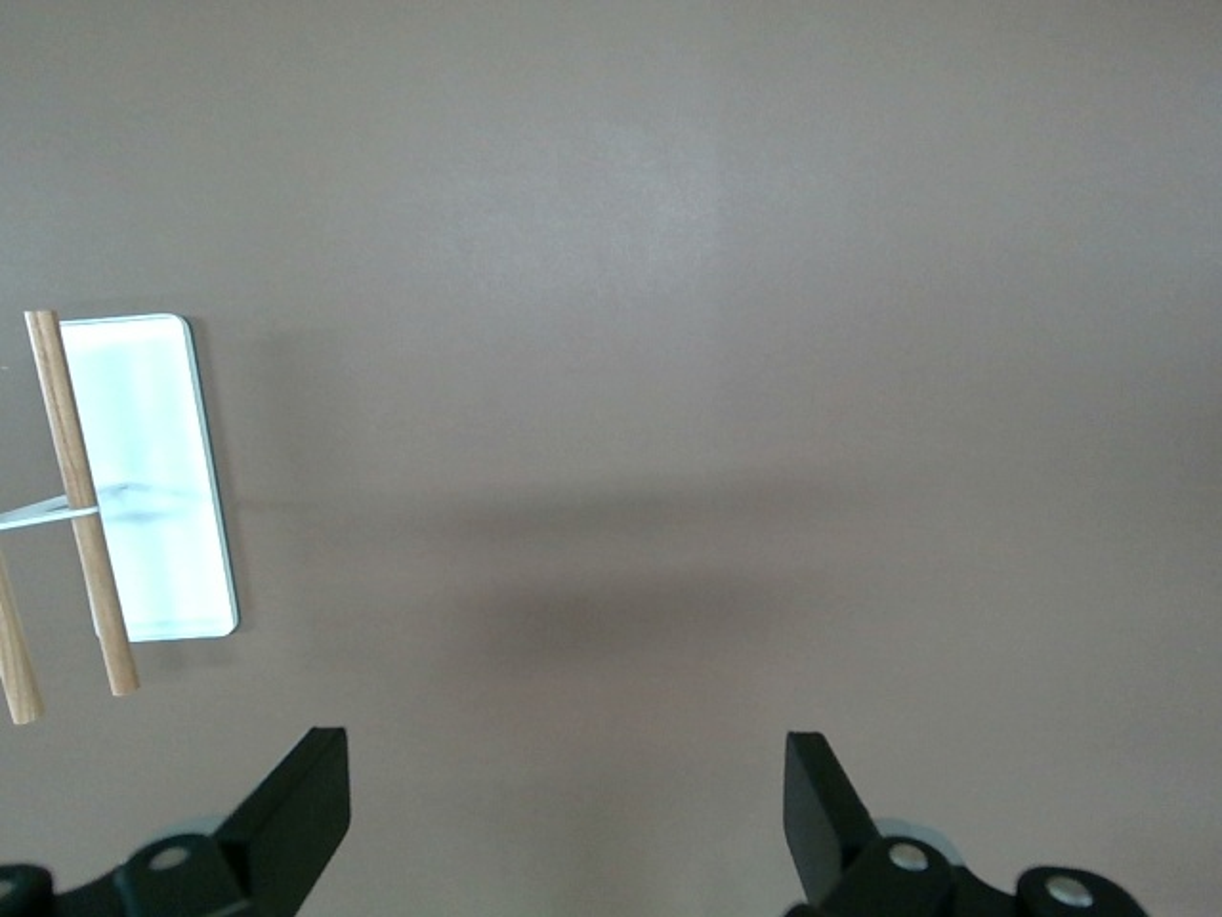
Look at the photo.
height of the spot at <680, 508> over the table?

0.0 centimetres

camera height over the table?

52.5 centimetres

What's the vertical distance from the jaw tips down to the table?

37.6 centimetres

